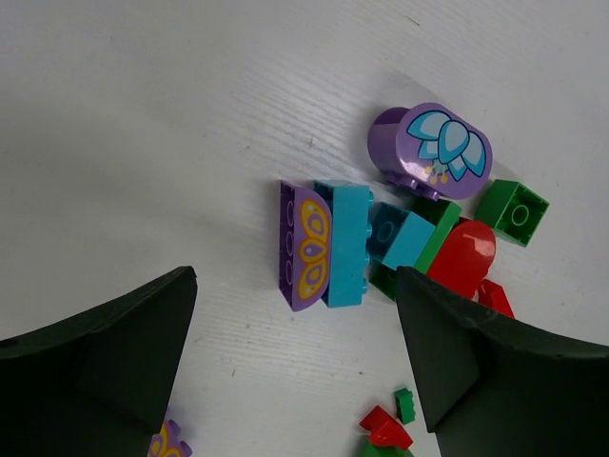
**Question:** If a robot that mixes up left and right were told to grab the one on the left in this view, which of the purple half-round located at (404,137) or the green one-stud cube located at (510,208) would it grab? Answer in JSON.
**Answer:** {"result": "the green one-stud cube"}

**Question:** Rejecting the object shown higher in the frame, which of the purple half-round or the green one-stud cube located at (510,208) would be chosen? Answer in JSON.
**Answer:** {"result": "the green one-stud cube"}

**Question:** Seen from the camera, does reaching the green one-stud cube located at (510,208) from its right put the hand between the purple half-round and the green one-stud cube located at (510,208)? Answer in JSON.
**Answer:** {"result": "no"}

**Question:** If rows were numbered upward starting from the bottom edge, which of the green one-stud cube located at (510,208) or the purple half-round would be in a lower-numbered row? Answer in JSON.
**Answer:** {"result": "the green one-stud cube"}

